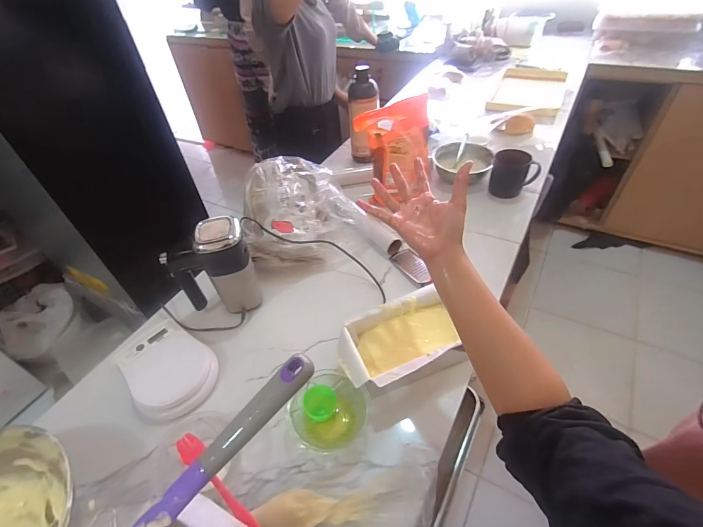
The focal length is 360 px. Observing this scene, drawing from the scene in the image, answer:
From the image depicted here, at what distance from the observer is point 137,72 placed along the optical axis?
48.34 inches

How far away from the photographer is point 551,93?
1.30m

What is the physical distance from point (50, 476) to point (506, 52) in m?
2.09

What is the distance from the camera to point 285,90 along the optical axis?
119.9cm

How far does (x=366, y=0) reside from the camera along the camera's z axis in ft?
7.04

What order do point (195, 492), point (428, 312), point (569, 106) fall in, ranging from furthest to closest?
point (569, 106), point (428, 312), point (195, 492)

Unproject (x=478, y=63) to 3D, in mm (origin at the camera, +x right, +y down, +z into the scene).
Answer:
(543, -858, 1613)

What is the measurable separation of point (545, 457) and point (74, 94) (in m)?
1.49

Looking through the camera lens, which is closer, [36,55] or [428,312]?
[428,312]

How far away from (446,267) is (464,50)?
156.6 cm

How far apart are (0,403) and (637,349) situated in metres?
2.45

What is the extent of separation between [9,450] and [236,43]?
195.6 centimetres

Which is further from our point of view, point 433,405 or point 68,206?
point 68,206

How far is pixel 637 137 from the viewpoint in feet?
5.79

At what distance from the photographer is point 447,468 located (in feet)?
1.91

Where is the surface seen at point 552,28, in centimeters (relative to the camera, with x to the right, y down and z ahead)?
(104.6, -122.4, 197.8)

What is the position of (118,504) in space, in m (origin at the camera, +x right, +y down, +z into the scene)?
(-0.330, 0.341, 0.482)

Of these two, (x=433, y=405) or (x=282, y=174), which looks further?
(x=282, y=174)

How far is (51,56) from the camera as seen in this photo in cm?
104.0

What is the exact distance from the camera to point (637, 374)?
1378mm

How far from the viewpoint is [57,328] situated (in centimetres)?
154.6

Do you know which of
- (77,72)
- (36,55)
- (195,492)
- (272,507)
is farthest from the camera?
(77,72)

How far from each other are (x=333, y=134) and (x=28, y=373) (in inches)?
63.24
